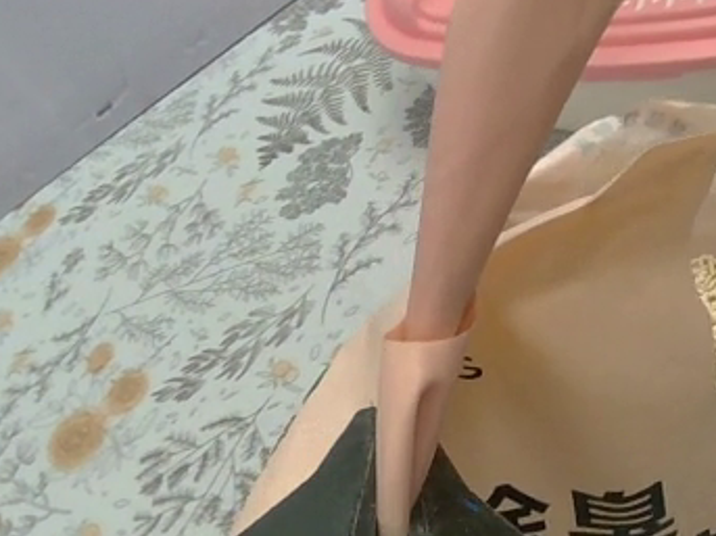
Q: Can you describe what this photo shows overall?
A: A close view shows a surface covered with a botanical print of leaves, ferns and round flowers. A tan, bag-like item with dark printed characters lies on it, with a long pinkish-beige piece reaching down in front. Part of a pink-rimmed object is visible at the top right.
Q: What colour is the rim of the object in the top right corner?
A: Pink
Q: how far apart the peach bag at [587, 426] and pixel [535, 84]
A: Around 2.9 inches
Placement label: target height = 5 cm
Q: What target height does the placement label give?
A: The label gives a target height of 5 cm.
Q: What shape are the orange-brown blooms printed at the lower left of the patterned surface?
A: They are roughly round.
